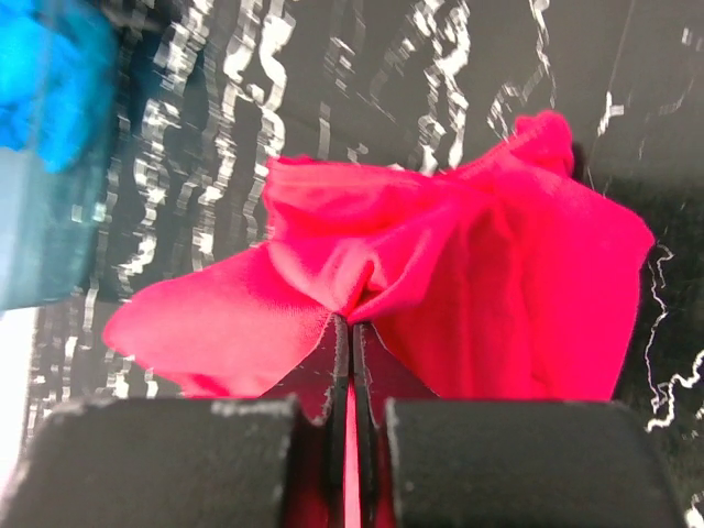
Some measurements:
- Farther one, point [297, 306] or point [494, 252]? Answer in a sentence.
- The farther one is point [494, 252].
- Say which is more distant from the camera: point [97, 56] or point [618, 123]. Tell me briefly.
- Looks like point [97, 56].
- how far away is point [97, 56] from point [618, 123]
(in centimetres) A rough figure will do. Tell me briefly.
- ~45 cm
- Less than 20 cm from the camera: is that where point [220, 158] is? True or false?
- False
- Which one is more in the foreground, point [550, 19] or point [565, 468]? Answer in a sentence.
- Pretty sure it's point [565, 468].
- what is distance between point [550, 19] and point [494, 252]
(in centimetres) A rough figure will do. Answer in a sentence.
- It's about 11 cm.
